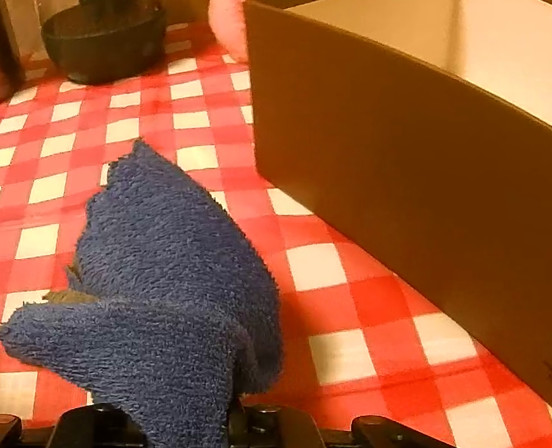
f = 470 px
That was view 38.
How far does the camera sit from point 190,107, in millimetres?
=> 383
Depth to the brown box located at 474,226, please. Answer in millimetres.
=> 194
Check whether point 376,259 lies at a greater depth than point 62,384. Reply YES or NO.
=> YES
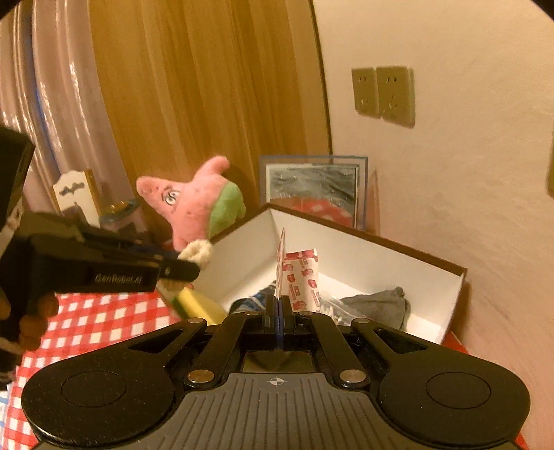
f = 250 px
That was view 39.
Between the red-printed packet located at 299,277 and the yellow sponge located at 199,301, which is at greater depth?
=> yellow sponge
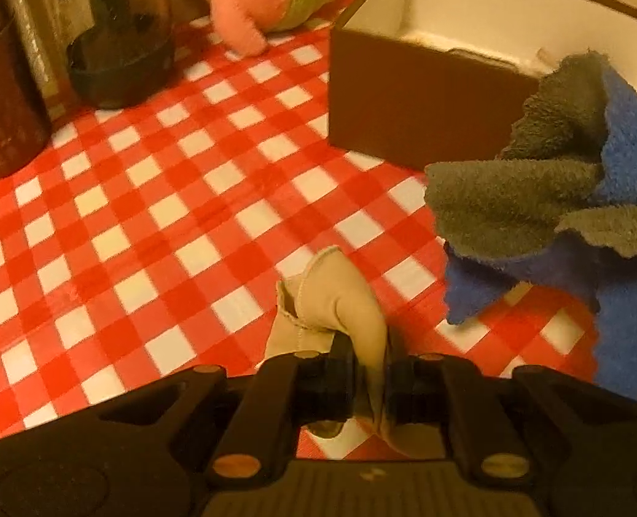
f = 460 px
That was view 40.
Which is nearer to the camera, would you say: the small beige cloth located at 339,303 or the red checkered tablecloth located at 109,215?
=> small beige cloth
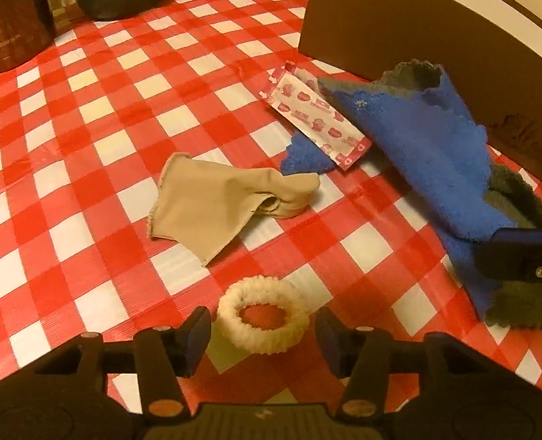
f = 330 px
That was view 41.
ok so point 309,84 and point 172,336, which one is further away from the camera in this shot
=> point 309,84
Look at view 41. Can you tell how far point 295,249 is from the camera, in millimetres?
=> 206
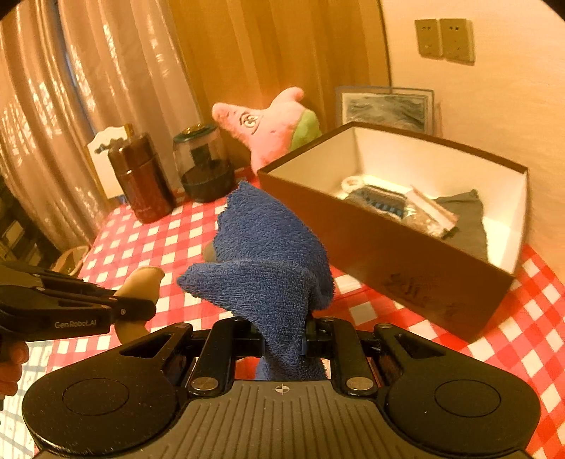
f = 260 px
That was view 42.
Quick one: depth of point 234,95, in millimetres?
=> 547
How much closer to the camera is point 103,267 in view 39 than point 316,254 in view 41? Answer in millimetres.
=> 93
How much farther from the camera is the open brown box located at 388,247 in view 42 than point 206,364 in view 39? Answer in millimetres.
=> 190
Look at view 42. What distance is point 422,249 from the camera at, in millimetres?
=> 215
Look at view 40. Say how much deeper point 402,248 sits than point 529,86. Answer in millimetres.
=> 67
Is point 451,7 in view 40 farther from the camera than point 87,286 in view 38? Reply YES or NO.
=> YES
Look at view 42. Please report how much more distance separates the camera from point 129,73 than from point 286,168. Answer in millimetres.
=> 625
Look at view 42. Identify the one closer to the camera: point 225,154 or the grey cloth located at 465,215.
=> grey cloth located at 465,215
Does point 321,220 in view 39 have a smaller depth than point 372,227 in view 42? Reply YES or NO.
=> NO
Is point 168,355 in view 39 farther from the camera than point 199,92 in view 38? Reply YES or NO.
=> NO
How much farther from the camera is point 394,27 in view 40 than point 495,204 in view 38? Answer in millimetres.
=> 285
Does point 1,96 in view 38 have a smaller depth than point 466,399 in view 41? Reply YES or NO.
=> NO
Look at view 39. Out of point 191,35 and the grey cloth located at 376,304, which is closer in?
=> grey cloth located at 376,304
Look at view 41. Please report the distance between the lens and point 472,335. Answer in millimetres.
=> 189
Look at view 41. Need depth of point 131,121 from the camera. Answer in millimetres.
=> 241
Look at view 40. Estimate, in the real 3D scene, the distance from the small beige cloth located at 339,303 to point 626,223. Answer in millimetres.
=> 104
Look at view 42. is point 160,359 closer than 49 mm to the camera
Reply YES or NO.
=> NO
